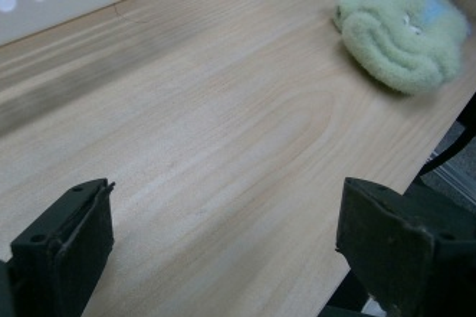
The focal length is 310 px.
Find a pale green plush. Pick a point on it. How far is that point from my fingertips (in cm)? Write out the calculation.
Where the fingertips would meet: pixel (228, 193), depth ~ 11.4 cm
Pale green plush: pixel (403, 35), depth ~ 18.0 cm
Ahead = object depth - fingertip depth = 18.0 - 11.4 = 6.6 cm
Right of the fingertips ~ 10.8 cm
Down from the fingertips ~ -8.8 cm
Straight-line distance = sqrt(ahead**2 + right**2 + down**2) = sqrt(6.6**2 + 10.8**2 + (-8.8)**2) = 15.4 cm
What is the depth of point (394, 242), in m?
0.071
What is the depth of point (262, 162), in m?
0.145
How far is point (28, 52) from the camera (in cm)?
14.2
